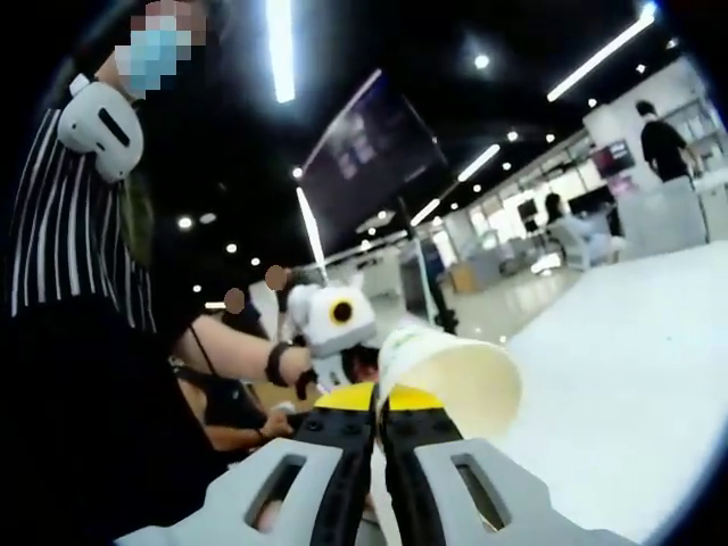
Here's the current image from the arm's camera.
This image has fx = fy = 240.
[request] Depth to the spot at pixel (393, 118), please. I need it in meters.
[reply] ~0.5 metres.
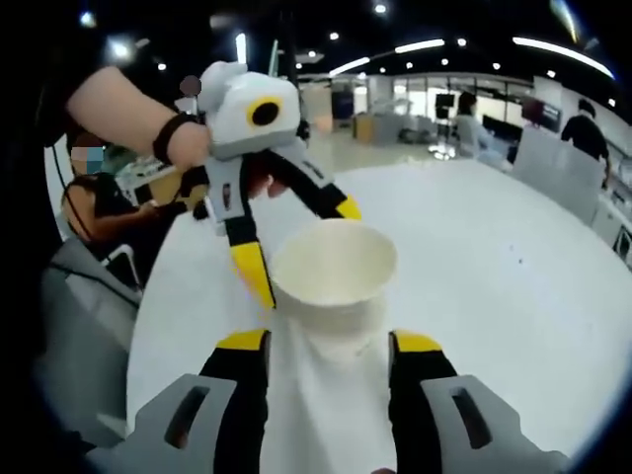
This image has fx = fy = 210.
[request] Depth to the spot at pixel (321, 91), please. I need it in meters.
[reply] ~4.3 metres.
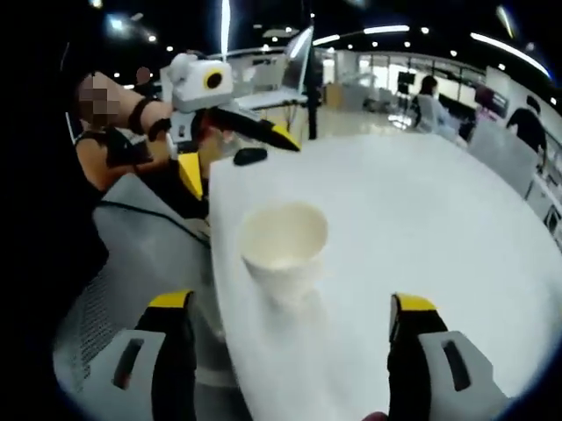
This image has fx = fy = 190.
[request] Depth to the spot at pixel (230, 203), please. I need it in meters.
[reply] ~0.4 metres.
